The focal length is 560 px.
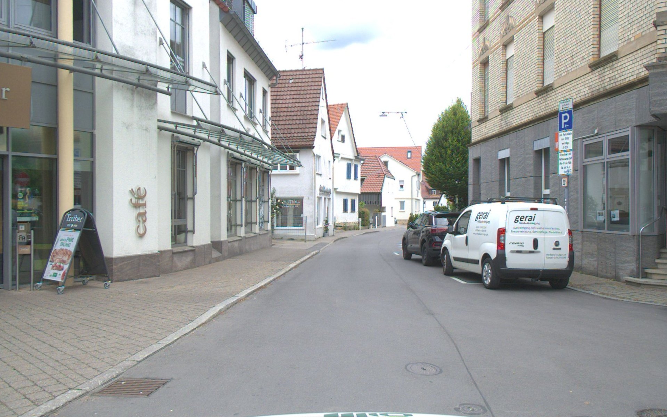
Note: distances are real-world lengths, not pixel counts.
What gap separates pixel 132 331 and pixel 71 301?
261 cm

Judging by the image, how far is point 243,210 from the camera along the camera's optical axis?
19.3 meters

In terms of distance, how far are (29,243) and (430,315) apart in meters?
7.13

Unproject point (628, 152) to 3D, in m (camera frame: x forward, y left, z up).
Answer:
(11.83, -6.11, 1.07)

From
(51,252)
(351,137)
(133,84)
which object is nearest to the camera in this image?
(51,252)

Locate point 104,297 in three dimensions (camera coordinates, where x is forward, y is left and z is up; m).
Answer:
(9.38, 3.93, -1.48)

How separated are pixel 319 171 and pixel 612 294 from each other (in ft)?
78.4

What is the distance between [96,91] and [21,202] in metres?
2.58

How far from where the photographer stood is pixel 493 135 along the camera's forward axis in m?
20.5

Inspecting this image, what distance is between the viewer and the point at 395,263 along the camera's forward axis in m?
16.6

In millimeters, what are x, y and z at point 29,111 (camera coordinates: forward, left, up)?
(9582, 5296, 1519)

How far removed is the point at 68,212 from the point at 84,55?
291cm

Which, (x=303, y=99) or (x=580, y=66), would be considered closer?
(x=580, y=66)

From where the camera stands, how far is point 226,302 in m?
8.95

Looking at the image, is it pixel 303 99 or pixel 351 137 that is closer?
pixel 303 99

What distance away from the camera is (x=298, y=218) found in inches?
1416

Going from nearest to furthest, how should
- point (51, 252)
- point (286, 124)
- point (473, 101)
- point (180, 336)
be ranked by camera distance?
point (180, 336) < point (51, 252) < point (473, 101) < point (286, 124)

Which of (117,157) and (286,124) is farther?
(286,124)

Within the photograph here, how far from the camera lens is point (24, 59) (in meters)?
9.50

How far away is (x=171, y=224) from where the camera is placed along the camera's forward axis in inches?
523

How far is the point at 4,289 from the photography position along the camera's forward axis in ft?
32.7

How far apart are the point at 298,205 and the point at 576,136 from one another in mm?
27201

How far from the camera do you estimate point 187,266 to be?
1404 cm
